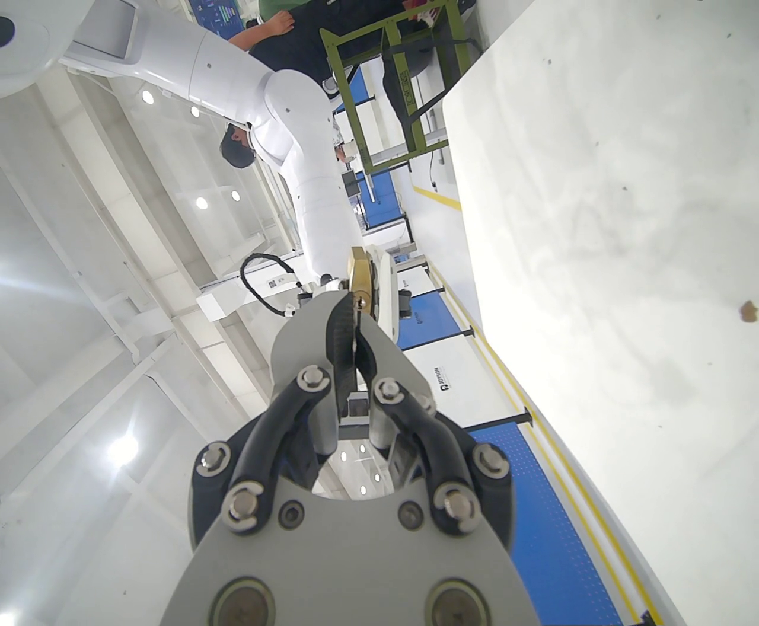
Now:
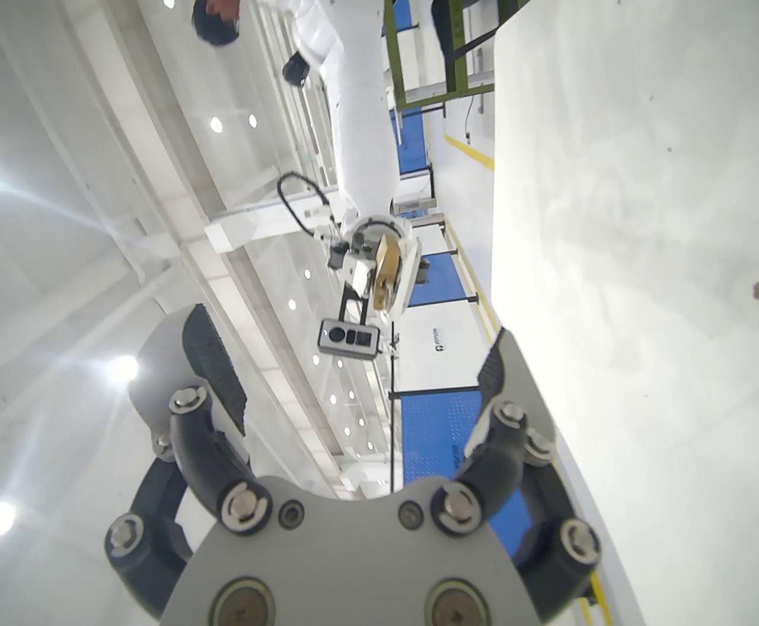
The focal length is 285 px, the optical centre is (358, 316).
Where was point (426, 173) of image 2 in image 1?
[401, 221]
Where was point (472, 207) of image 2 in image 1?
[450, 245]
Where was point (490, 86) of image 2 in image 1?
[445, 142]
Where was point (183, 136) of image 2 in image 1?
[171, 216]
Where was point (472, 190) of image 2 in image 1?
[448, 230]
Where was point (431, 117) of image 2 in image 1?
[399, 173]
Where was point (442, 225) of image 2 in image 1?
[425, 266]
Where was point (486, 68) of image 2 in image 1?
[440, 126]
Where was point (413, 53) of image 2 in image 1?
[373, 120]
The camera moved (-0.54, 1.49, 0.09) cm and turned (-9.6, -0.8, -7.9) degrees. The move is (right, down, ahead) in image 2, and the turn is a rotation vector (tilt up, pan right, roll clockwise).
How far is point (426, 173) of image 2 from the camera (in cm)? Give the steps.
Match in image 1: (401, 221)
Lens distortion: small
Without the rotation = (401, 221) rotated by (9.6, 0.8, 7.9) degrees = (425, 172)
Shift in x = 425 - 426 = -1 px, too small to triangulate
Estimated depth ≈ 570.3 cm
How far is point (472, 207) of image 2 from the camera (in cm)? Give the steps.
Match in image 1: (450, 245)
Lens distortion: small
Without the rotation = (450, 245) rotated by (9.6, 0.8, 7.9) degrees = (472, 206)
Shift in y = 206 - 207 = -1 px, too small to triangulate
Estimated depth ≈ 334.0 cm
